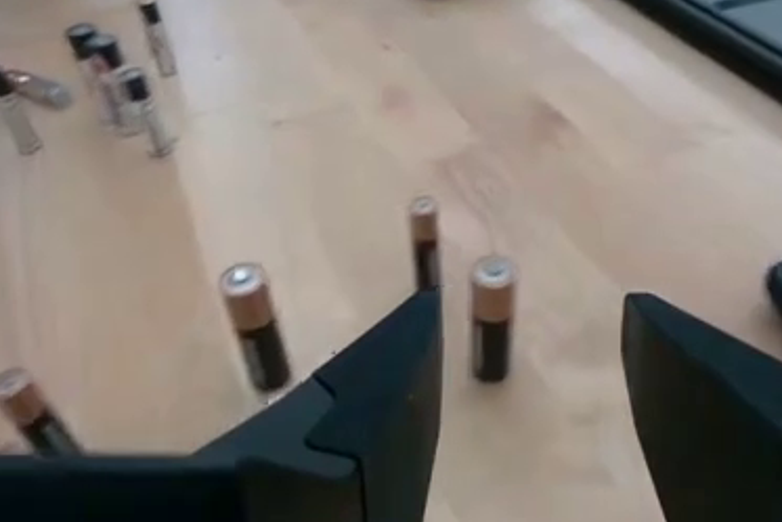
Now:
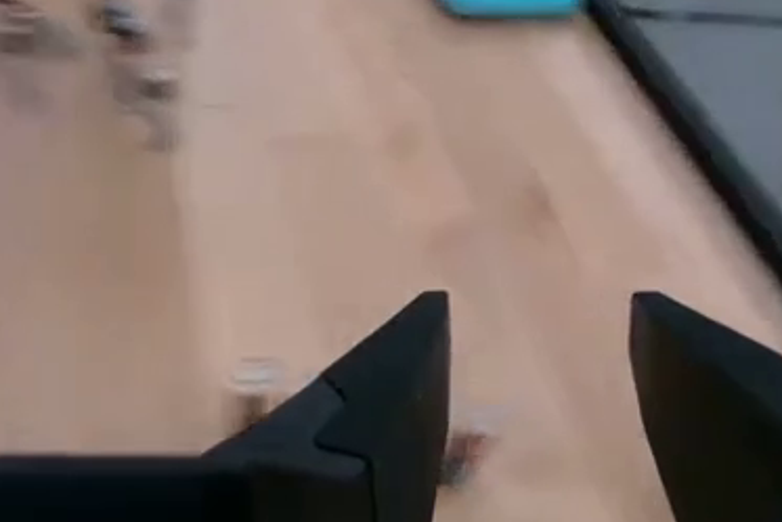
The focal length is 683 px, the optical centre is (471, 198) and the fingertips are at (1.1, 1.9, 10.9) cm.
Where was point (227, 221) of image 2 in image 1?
[230, 197]
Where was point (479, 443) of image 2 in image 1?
[523, 334]
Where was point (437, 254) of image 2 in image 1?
[446, 181]
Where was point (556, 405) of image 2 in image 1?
[603, 287]
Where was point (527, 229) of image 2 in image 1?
[540, 142]
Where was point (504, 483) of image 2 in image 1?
[558, 368]
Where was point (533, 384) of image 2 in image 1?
[573, 273]
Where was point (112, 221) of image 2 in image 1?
[119, 219]
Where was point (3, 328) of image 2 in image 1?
[20, 322]
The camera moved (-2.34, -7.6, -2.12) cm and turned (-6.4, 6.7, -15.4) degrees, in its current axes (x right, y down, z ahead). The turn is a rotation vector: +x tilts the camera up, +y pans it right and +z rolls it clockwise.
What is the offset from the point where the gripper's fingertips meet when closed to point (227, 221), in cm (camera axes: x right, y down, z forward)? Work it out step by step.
Same point in image 1: (230, 197)
Lens distortion: small
With the camera's turn undone = (230, 197) rotated by (6.4, -6.7, 15.4) degrees = (153, 40)
Parallax in y = 40 - 221 = -181 px
Pixels from centre = 40 - 198 = -158 px
Depth = (focal length * move down - pixels from centre * move ahead) / parallax = (683 * (-7.6) - (-158) * (-2.12)) / (-181) = (-5190.8 - 334.96) / (-181) = -5525.76 / (-181) = 30.5 cm
Right of the camera = (x - centre x) * depth / focal length = (227 - 471) * 30.5 / 683 = -10.9 cm
Down from the camera = (y - centre y) * depth / focal length = (221 - 198) * 30.5 / 683 = 1.0 cm
Offset = (right, down, depth) - fingertips = (-10.9, 1.0, 30.5) - (1.1, 1.9, 10.9) = (-12.0, -0.9, 19.6) cm
Between the fingers? no
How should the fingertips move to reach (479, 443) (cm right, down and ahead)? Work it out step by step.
Same point in image 1: (523, 334)
Lens distortion: small
With the camera's turn undone = (523, 334) rotated by (6.4, -6.7, 15.4) degrees = (416, 255)
Parallax in y = 255 - 443 = -188 px
Pixels from centre = 255 - 198 = 57 px
Depth = (focal length * move down - pixels from centre * move ahead) / parallax = (683 * (-7.6) - 57 * (-2.12)) / (-188) = (-5190.8 - (-120.84)) / (-188) = -5069.96 / (-188) = 27.0 cm
Right of the camera = (x - centre x) * depth / focal length = (479 - 471) * 27.0 / 683 = 0.3 cm
Down from the camera = (y - centre y) * depth / focal length = (443 - 198) * 27.0 / 683 = 9.7 cm
Offset = (right, down, depth) - fingertips = (0.3, 9.7, 27.0) - (1.1, 1.9, 10.9) = (-0.8, 7.8, 16.1) cm
Between the fingers? no
